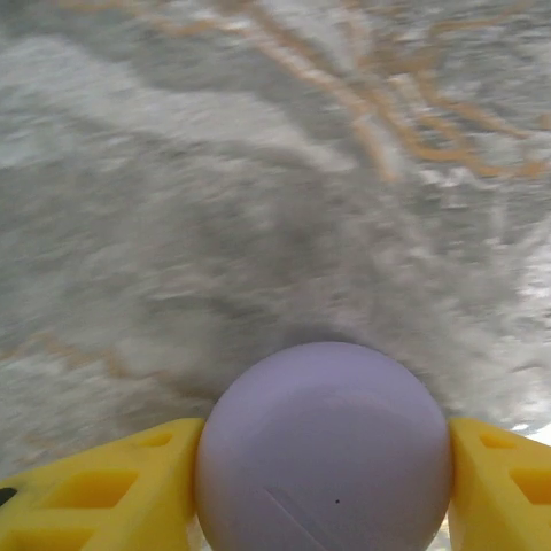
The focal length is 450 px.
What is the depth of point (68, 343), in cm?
9.4
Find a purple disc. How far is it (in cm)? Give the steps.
Position in the image: (324, 452)
Edge pixels: (199, 446), (449, 446)
Apparent size = 449 − 199 = 250 px
Real size ≈ 4.4 cm
Depth = focal length × real size / apparent size = 450 × 4.4 / 250 = 7.9 cm
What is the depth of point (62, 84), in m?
0.090
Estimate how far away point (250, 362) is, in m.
0.098
